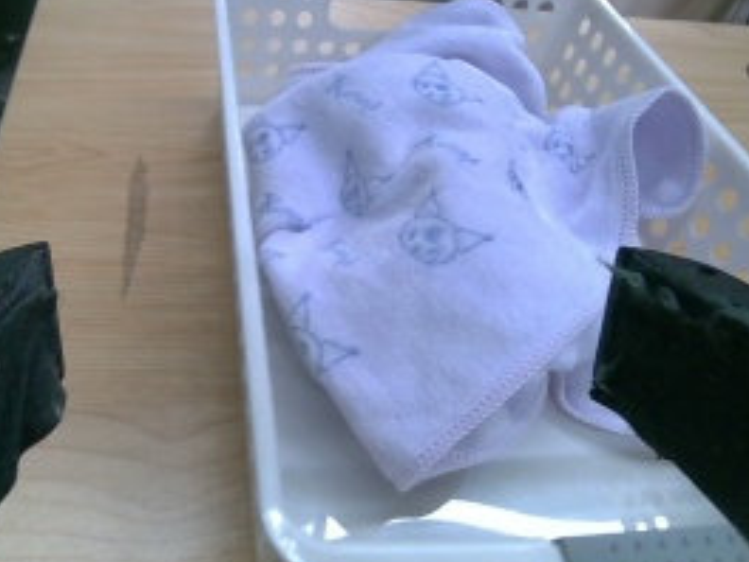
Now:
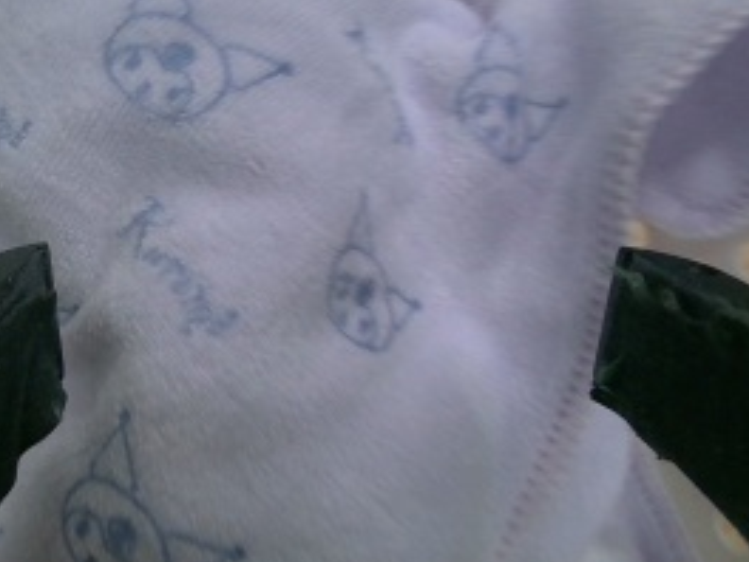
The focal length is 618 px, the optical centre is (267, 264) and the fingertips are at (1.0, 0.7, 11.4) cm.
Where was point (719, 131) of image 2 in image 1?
[668, 170]
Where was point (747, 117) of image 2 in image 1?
[679, 160]
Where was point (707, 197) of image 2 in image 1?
[670, 198]
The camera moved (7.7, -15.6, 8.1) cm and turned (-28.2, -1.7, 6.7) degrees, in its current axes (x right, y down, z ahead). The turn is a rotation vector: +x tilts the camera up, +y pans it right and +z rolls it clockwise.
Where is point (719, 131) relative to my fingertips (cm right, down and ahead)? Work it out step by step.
In image 1: (668, 170)
Lens distortion: small
Corrected for the turn = (668, 170) rotated by (28.2, 1.7, -6.7) degrees = (768, -275)
Disparity in y = -275 - 131 = -406 px
Pixels from centre = -275 - 264 = -539 px
Depth = (focal length × move down - pixels from centre × move ahead) / disparity = (618 × (-15.6) - (-539) × 8.1) / (-406) = (-9640.8 - (-4365.9)) / (-406) = -5274.9 / (-406) = 13.0 cm
Right of the camera = (x - centre x) × depth / focal length = (719 - 267) × 13.0 / 618 = 9.5 cm
Down from the camera = (y - centre y) × depth / focal length = (131 - 264) × 13.0 / 618 = -2.8 cm
From the fingertips = (right, down, depth) - fingertips = (9.5, -2.8, 13.0) - (1.0, 0.7, 11.4) = (8.5, -3.5, 1.6) cm
Would the fingertips close on that exact spot? no
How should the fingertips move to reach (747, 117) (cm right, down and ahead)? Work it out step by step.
In image 1: (679, 160)
Lens distortion: small
Corrected for the turn = (679, 160) rotated by (28.2, 1.7, -6.7) degrees = (786, -294)
Disparity in y = -294 - 117 = -411 px
Pixels from centre = -294 - 264 = -558 px
Depth = (focal length × move down - pixels from centre × move ahead) / disparity = (618 × (-15.6) - (-558) × 8.1) / (-411) = (-9640.8 - (-4519.8)) / (-411) = -5121 / (-411) = 12.5 cm
Right of the camera = (x - centre x) × depth / focal length = (747 - 267) × 12.5 / 618 = 9.7 cm
Down from the camera = (y - centre y) × depth / focal length = (117 - 264) × 12.5 / 618 = -3.0 cm
From the fingertips = (right, down, depth) - fingertips = (9.7, -3.0, 12.5) - (1.0, 0.7, 11.4) = (8.7, -3.7, 1.1) cm
Would the fingertips close on that exact spot? no
